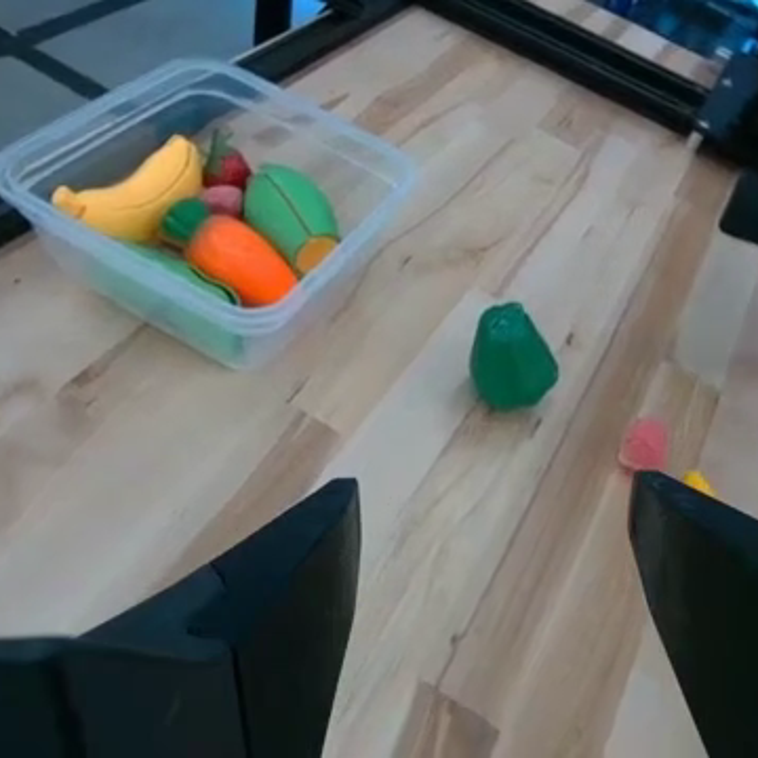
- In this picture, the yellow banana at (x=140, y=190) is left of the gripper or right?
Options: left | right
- left
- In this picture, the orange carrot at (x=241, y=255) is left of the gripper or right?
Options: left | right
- left
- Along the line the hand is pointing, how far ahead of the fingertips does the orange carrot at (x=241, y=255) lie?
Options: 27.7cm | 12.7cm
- 27.7cm
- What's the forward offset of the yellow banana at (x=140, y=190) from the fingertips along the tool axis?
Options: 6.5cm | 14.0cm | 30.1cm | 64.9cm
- 30.1cm
